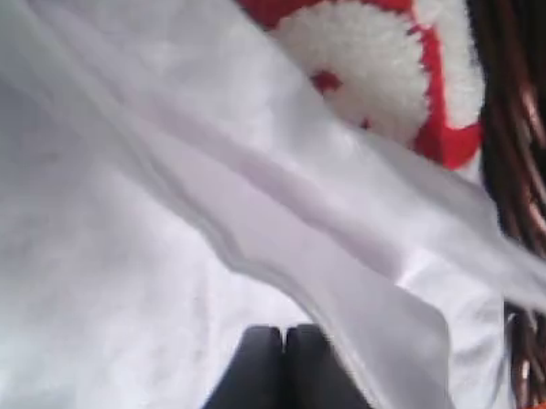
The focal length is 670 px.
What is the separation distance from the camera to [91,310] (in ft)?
0.447

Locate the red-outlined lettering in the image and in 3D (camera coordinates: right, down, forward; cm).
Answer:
(375, 40), at (2.4, -3.8, 15.6)

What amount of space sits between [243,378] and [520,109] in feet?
0.427

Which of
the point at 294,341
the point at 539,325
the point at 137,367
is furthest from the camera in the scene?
the point at 539,325

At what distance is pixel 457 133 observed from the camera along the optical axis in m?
0.177

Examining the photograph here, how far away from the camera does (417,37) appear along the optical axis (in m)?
0.160

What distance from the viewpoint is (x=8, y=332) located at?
12.7 cm

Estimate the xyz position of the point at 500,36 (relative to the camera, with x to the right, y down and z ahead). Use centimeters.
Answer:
(6.1, -4.5, 18.0)

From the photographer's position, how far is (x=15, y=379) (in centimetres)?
13.1

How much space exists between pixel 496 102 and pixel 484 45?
1.8 cm

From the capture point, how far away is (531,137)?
0.195 meters

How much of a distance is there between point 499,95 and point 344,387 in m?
0.125

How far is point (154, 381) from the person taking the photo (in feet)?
0.486

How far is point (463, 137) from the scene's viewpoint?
0.180 meters

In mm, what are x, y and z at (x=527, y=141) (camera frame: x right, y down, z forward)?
(75, -18, 197)

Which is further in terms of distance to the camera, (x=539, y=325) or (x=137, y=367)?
(x=539, y=325)

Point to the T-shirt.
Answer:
(10, 230)

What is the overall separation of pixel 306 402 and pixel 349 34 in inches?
3.61

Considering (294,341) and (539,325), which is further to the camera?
(539,325)
